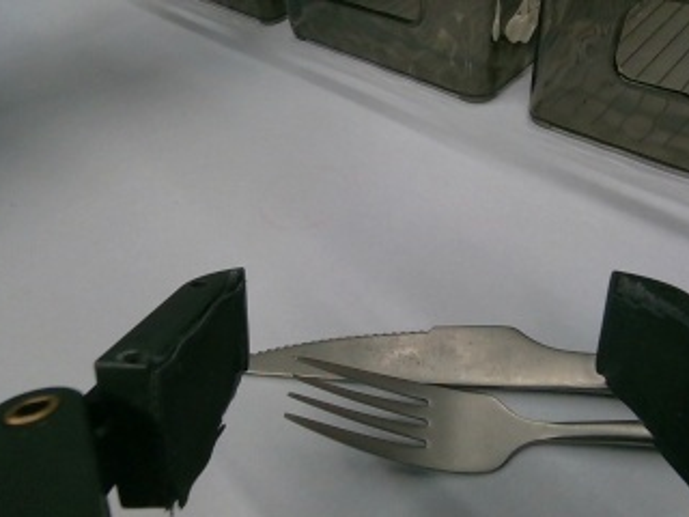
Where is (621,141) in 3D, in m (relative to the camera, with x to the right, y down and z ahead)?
(0.111, -0.047, 0.179)

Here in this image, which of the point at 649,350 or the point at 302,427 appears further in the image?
the point at 302,427

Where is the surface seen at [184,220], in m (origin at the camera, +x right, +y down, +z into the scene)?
(-0.069, -0.016, 0.208)

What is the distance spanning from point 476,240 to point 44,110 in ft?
0.909

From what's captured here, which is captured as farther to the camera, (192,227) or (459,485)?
(192,227)

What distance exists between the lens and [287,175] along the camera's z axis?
0.213 m

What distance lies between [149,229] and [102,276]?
2.7 cm

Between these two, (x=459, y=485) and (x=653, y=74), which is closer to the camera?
(x=459, y=485)

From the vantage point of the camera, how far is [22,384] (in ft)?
0.554

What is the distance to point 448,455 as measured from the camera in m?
0.124

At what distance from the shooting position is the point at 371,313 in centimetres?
15.8

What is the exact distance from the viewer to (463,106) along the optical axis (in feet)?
0.725

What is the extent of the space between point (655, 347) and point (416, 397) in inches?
2.91

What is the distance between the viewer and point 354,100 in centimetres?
24.2

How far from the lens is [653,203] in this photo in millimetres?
164

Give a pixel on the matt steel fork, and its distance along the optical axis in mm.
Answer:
(427, 425), 130 mm

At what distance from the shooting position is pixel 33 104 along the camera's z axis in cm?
30.5

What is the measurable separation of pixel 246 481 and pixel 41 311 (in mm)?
115
